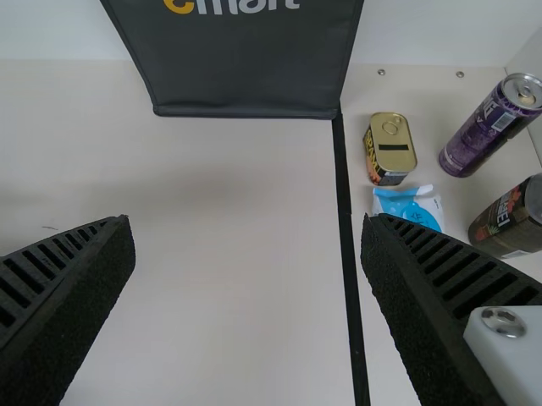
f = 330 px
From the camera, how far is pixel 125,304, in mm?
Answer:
417 millimetres
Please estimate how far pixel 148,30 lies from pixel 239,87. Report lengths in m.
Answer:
0.140 metres
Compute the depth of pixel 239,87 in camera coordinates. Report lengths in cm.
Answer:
48.9 centimetres
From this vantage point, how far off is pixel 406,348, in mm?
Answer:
79 millimetres
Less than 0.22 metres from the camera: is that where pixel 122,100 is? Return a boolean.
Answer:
False
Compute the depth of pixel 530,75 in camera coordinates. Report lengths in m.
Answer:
0.381 metres
